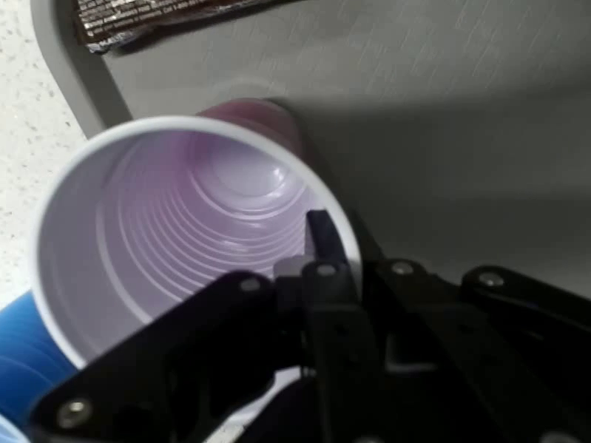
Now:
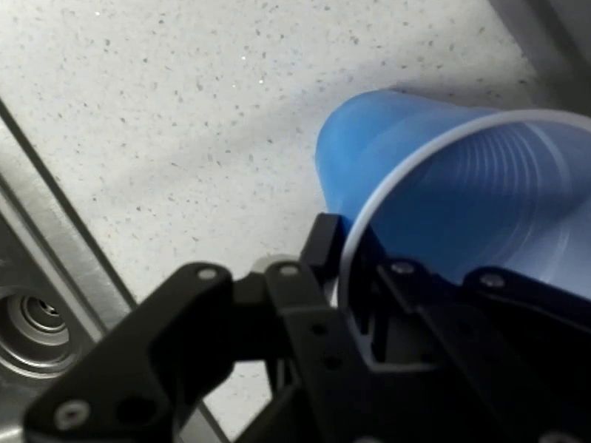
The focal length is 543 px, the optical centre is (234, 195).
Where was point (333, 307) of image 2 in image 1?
on the gripper
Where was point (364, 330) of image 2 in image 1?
on the gripper
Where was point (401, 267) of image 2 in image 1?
on the gripper
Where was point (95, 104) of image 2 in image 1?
out of view
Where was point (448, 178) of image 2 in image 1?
hidden
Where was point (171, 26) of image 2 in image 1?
out of view
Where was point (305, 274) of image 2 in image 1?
on the gripper
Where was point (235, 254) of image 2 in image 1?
out of view
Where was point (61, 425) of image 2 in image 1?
on the gripper
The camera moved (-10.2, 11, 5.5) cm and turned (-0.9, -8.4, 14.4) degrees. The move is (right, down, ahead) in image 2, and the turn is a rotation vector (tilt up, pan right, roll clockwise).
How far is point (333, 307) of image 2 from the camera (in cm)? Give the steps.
Same point in image 1: it moves with the camera, so can't triangulate
Depth ~ 10.6 cm
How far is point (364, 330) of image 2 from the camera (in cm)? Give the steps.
Same point in image 1: it moves with the camera, so can't triangulate
Depth ~ 9.8 cm
